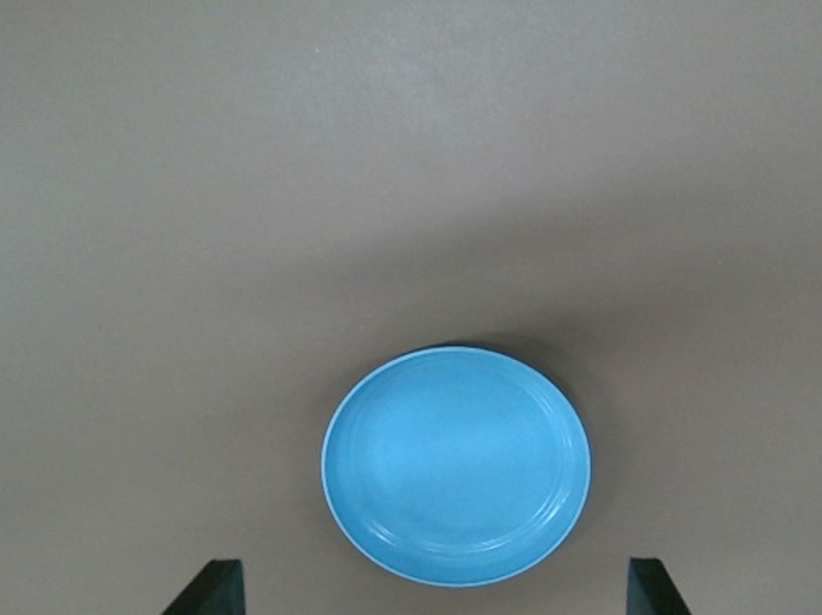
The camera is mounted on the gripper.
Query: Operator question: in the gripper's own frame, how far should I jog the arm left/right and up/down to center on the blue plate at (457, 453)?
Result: 0.6 centimeters to the left; 6.3 centimeters down
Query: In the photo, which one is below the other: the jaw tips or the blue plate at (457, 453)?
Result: the jaw tips
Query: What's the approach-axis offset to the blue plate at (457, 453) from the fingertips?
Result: 33.0 centimeters
